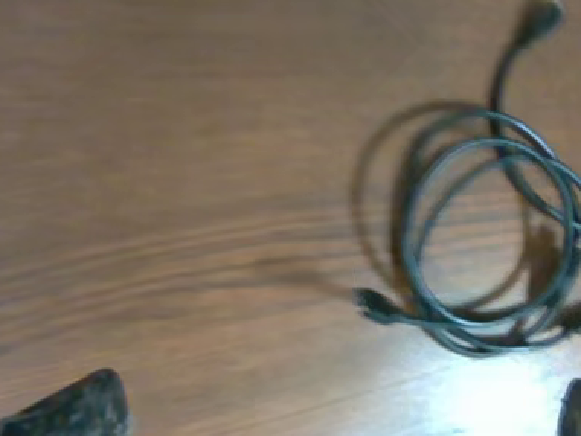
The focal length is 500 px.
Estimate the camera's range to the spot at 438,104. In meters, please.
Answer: The depth is 0.306 m.
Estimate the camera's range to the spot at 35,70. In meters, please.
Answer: The depth is 0.243 m.
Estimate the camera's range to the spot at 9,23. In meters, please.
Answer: The depth is 0.241 m.
